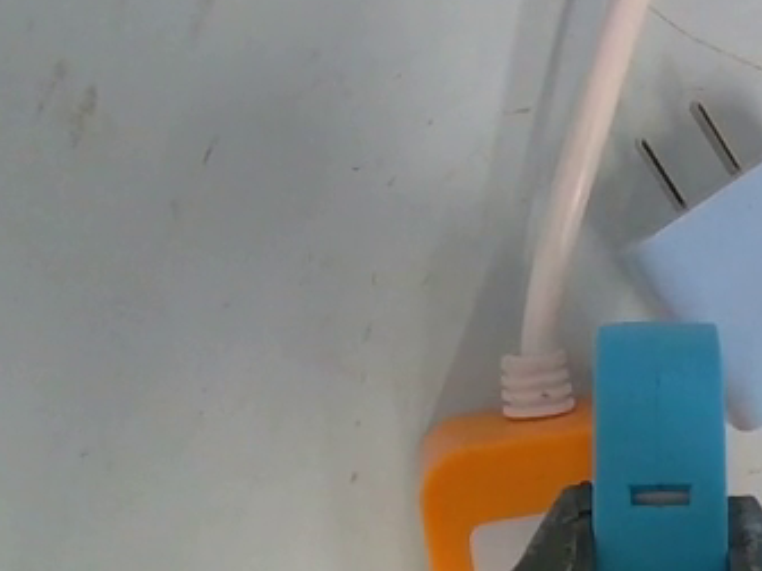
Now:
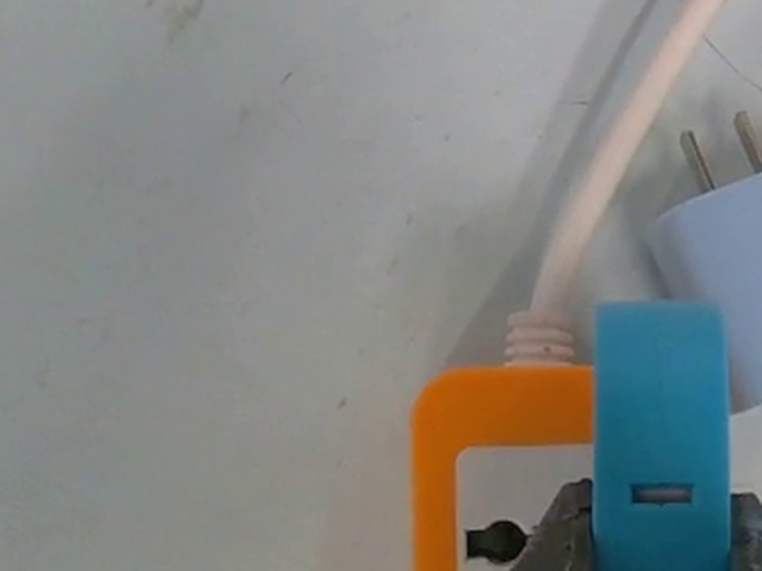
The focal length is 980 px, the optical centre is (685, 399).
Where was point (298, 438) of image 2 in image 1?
[323, 517]
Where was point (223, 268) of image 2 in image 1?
[204, 371]
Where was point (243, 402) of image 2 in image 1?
[262, 495]
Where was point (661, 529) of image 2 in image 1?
moved
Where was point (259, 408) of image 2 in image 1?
[279, 498]
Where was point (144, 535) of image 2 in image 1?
out of view
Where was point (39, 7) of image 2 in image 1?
out of view
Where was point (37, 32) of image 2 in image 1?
out of view
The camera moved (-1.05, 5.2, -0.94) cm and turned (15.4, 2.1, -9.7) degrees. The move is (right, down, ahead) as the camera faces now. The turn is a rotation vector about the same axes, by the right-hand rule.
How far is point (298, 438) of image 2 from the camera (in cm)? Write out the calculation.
In image 1: (323, 517)
Lens distortion: small
With the camera's turn undone = (323, 517) rotated by (-15.4, -2.1, 9.7) degrees = (217, 729)
Disparity in y = 729 - 438 = 291 px
Pixels from centre = 729 - 399 = 330 px
Depth = (focal length * move down - pixels from centre * move ahead) / disparity = (980 * 5.2 - 330 * (-0.94)) / 291 = (5096 - (-310.2)) / 291 = 5406.2 / 291 = 18.6 cm
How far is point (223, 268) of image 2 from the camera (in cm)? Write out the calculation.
In image 1: (204, 371)
Lens distortion: small
With the camera's turn undone = (204, 371) rotated by (-15.4, -2.1, 9.7) degrees = (139, 551)
Disparity in y = 551 - 268 = 283 px
Pixels from centre = 551 - 399 = 152 px
Depth = (focal length * move down - pixels from centre * move ahead) / disparity = (980 * 5.2 - 152 * (-0.94)) / 283 = (5096 - (-142.88)) / 283 = 5238.88 / 283 = 18.5 cm
